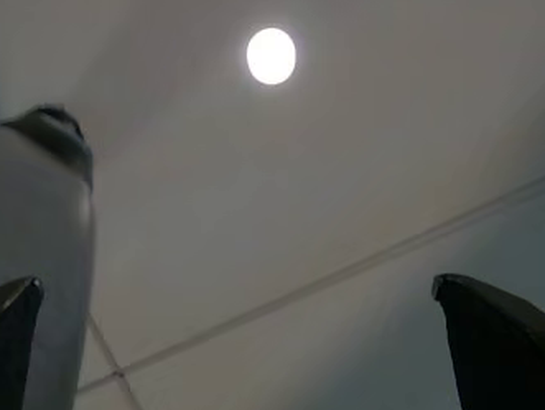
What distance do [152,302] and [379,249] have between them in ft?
0.745

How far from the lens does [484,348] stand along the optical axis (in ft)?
0.339

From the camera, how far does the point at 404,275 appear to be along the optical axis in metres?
0.683

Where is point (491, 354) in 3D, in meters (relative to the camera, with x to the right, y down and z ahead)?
(0.031, 0.021, 0.101)

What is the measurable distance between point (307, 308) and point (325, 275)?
37mm

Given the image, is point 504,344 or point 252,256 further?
point 252,256

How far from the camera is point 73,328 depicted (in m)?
0.132

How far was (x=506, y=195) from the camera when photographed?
2.277ft

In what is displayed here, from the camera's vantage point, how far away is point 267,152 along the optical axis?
0.620 meters

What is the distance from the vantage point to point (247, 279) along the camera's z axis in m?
0.645

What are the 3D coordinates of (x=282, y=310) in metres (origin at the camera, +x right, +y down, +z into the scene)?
(0.008, 0.102, 0.661)

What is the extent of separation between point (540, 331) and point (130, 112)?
522 millimetres

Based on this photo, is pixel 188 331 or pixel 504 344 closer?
pixel 504 344

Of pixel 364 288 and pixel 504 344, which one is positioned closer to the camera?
pixel 504 344

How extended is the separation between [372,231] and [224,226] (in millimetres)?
146

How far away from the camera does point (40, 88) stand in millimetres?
553

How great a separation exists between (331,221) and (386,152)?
83mm

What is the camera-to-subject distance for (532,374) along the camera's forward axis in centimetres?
9.1

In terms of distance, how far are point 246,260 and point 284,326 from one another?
81mm

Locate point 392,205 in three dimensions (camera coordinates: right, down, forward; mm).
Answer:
(114, -1, 665)

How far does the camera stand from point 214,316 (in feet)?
2.121
